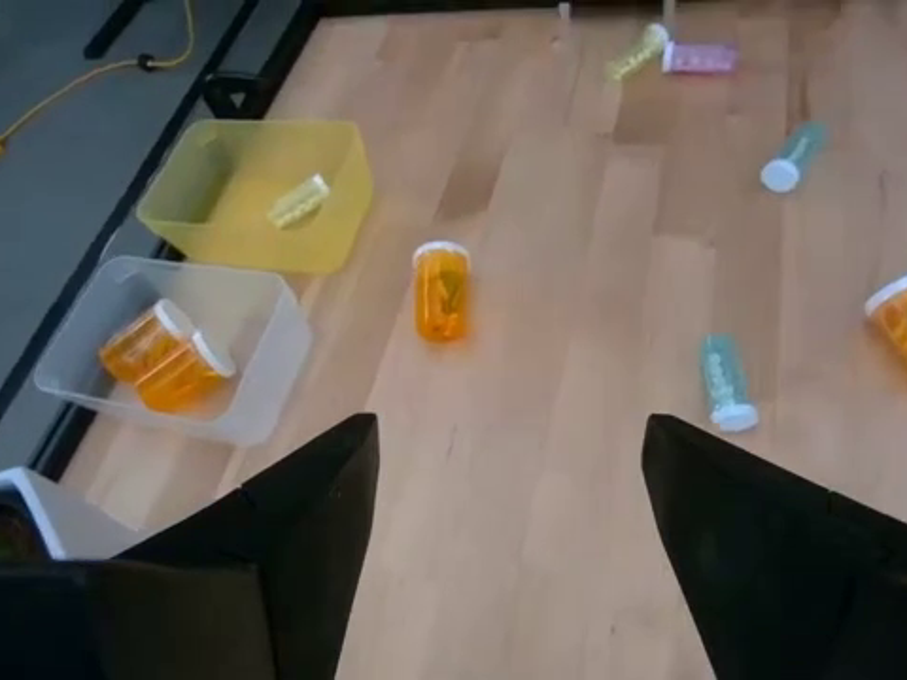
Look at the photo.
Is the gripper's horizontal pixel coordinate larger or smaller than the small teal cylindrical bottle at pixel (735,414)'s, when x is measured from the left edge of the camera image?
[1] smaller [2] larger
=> [1] smaller
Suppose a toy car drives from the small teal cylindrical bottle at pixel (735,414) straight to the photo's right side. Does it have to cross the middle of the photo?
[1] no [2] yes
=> [1] no
